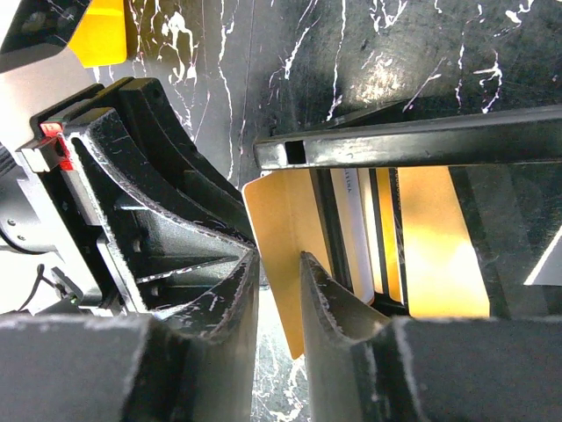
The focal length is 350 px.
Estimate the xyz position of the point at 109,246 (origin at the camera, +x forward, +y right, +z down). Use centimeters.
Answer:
(14.7, -7.5, 1.4)

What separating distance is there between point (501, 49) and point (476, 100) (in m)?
0.02

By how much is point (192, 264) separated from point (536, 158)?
141mm

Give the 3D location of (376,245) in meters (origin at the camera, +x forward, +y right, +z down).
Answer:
(0.172, 0.046, 0.015)

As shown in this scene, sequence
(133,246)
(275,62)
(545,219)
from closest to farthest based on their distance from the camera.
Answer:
(545,219)
(133,246)
(275,62)

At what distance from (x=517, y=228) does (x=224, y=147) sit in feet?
0.57

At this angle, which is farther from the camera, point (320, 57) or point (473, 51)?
point (320, 57)

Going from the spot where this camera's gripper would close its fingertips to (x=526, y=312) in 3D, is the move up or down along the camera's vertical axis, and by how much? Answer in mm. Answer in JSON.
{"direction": "down", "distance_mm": 20}

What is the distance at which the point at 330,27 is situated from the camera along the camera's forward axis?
159 millimetres

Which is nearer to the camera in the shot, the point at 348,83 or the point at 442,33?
the point at 442,33

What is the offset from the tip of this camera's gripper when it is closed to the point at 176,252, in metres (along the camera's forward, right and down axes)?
(0.019, -0.051, -0.001)

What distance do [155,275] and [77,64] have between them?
0.332 feet

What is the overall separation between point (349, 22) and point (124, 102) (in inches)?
4.27

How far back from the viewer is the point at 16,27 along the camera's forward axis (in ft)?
0.37

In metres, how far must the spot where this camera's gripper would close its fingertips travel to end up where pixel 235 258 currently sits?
0.03

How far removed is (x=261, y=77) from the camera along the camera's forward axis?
19.3cm

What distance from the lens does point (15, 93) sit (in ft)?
0.40

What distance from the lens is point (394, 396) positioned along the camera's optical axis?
0.04m

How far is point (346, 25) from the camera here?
154 millimetres

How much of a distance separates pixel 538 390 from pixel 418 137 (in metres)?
0.06

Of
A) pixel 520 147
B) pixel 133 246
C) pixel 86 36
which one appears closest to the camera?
pixel 520 147

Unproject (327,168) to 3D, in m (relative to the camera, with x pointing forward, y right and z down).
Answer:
(0.098, 0.012, -0.013)

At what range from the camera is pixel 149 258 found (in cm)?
16.9

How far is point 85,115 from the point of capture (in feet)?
0.42

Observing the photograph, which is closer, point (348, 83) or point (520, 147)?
point (520, 147)

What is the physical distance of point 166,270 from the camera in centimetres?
16.4

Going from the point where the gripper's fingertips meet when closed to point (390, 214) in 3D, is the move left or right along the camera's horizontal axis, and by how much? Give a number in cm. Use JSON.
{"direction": "right", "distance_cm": 5.1}
